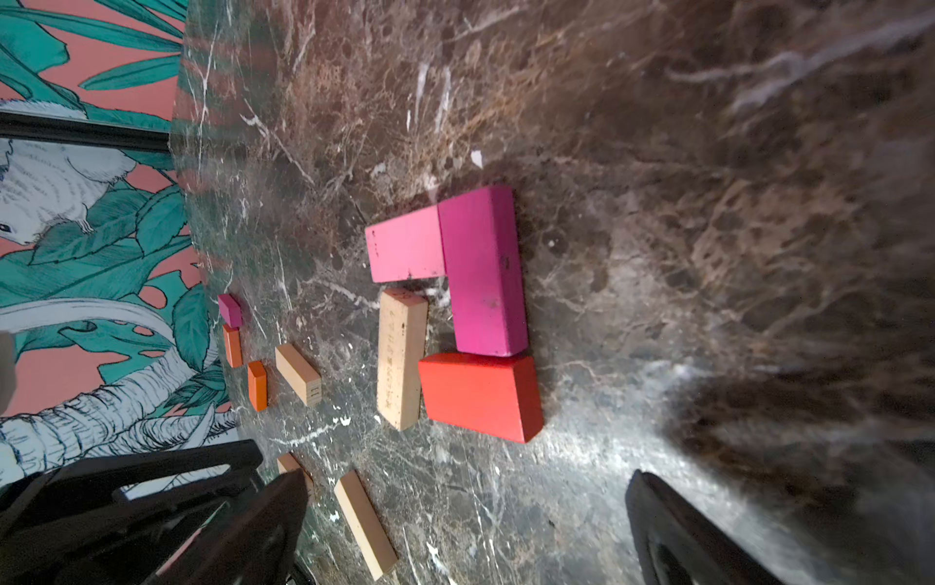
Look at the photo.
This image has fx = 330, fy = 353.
> Which way, and how far, should the hand shift sideways to be centered on the plain tan wooden block at column 404, row 307 (millimetres)? No need to be exact.
Around 31 mm to the left.
> In 3D, how far are the fingertips from the magenta block at column 475, row 216 (millimetres)? No need to be exact.
It's 86 mm.
> How far off is the red block at column 478, row 391 from the hand's fingertips (millimetres)? No need to be exact.
About 47 mm from the red block at column 478, row 391.
> How deep is the plain tan wooden block at column 404, row 307 relative to the fingertips, in the gripper's pointing direction (millimetres)? No need to be exact.
86 mm more.
